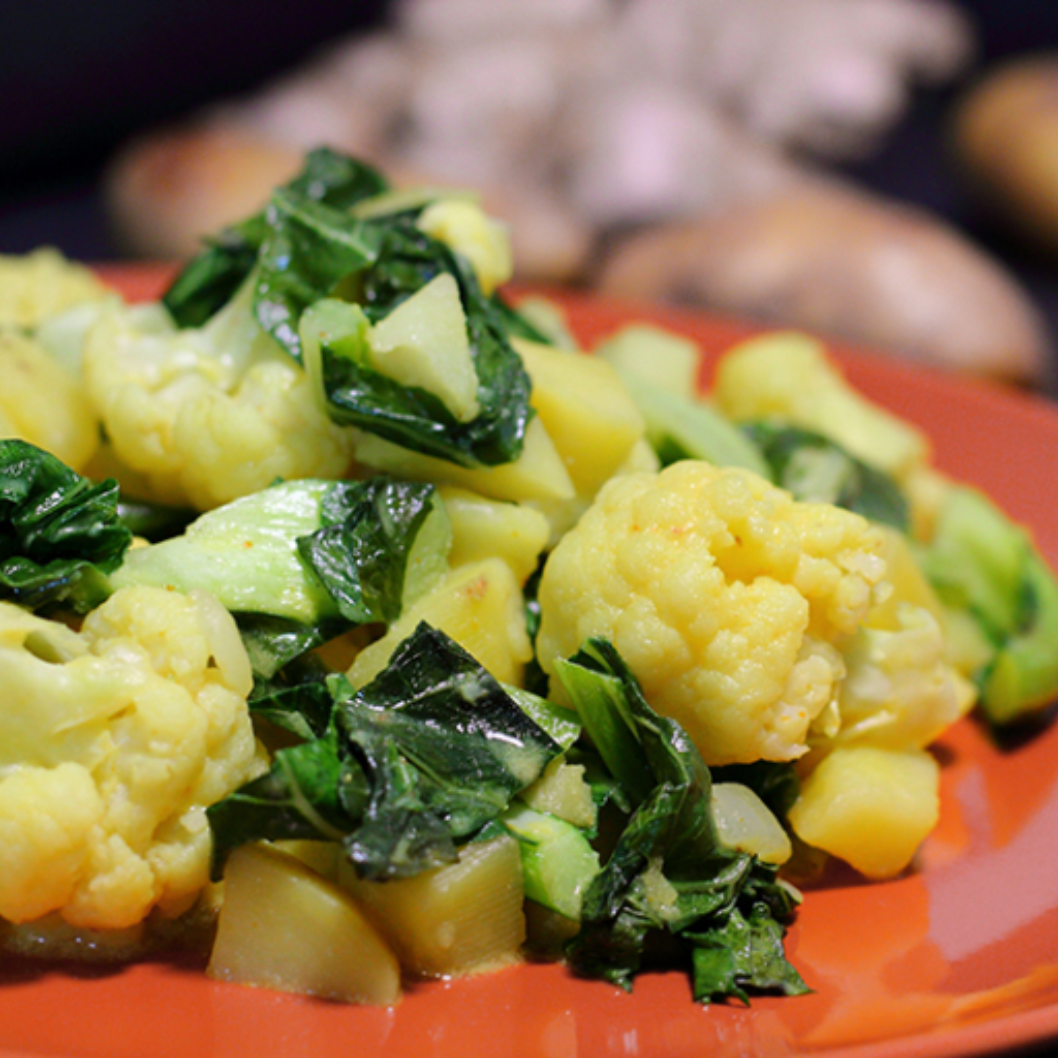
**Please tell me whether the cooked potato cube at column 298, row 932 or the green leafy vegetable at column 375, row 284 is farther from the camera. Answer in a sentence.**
Between the green leafy vegetable at column 375, row 284 and the cooked potato cube at column 298, row 932, the one that lies farther from the camera is the green leafy vegetable.

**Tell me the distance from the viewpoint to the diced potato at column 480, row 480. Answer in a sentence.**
The camera sees the diced potato at column 480, row 480 at a depth of 0.283 m.

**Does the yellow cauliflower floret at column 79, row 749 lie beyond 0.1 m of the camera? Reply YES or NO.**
YES.

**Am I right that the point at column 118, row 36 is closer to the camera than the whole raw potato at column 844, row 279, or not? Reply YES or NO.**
NO.

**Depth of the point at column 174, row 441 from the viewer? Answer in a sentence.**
The distance between the lens and the point at column 174, row 441 is 0.282 m.

